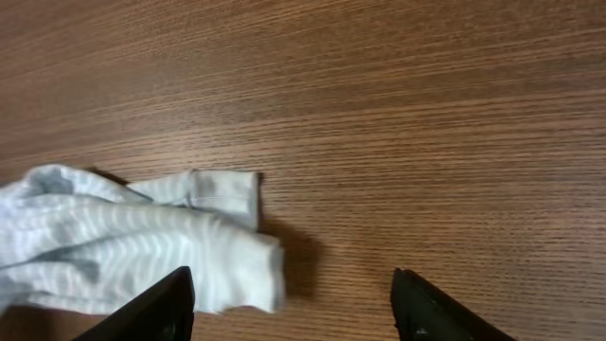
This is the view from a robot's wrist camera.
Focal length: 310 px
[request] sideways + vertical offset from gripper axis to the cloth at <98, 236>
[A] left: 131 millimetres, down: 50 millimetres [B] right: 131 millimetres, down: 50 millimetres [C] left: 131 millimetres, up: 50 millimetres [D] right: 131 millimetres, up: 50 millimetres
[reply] A
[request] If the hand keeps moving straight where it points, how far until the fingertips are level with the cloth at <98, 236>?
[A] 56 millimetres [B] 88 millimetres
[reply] B
